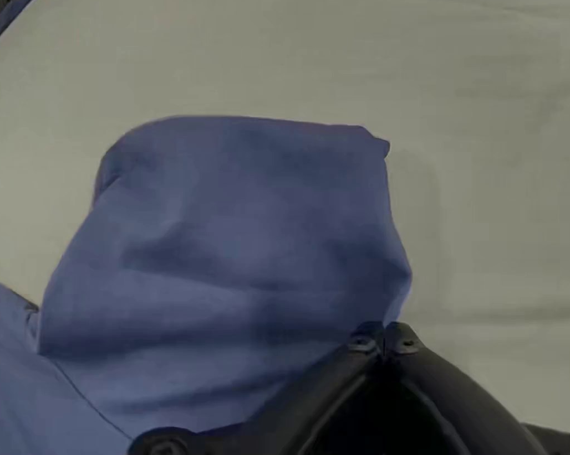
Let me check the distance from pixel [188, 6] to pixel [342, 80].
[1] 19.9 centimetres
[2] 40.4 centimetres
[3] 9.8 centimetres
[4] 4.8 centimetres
1

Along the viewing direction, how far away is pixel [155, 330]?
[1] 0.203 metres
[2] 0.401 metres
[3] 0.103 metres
1

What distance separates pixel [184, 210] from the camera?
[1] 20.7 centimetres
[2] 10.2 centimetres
1

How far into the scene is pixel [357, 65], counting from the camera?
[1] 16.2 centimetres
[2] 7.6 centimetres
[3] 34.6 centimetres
1

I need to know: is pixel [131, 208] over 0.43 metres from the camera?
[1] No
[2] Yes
1

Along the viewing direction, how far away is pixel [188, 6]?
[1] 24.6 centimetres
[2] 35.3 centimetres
1

